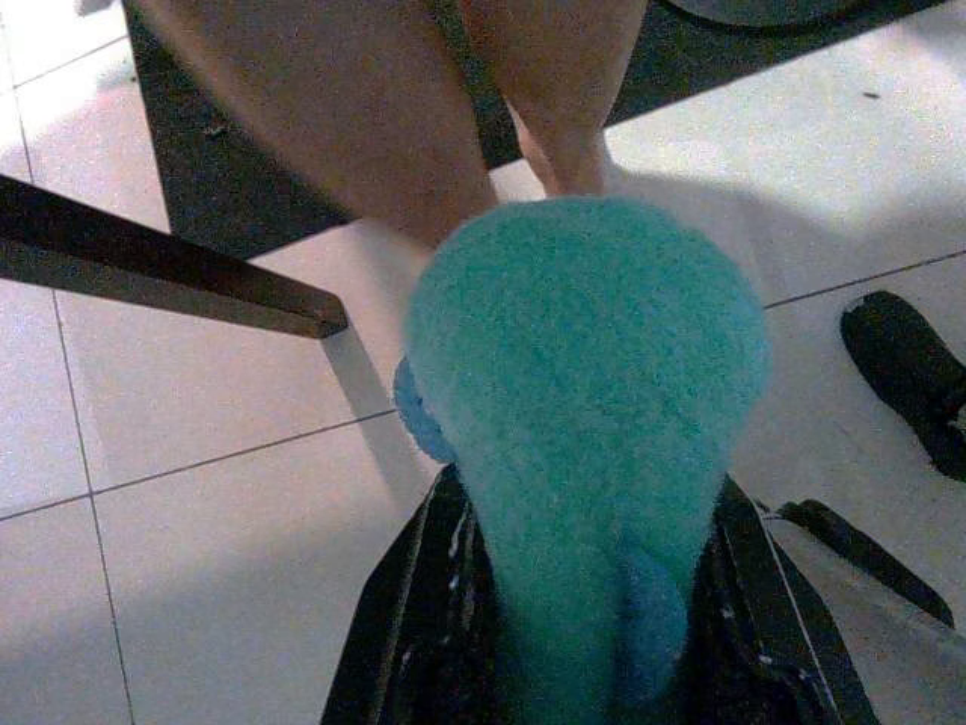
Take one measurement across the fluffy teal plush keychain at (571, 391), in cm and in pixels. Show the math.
True size ~ 5.4 cm
Endpoints: (501, 621), (630, 200)
Apparent size = sqrt((630 - 501)**2 + (621 - 200)**2) = 440 px
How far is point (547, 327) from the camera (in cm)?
6.7
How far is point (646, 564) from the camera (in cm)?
6.6
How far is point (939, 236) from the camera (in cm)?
58.2
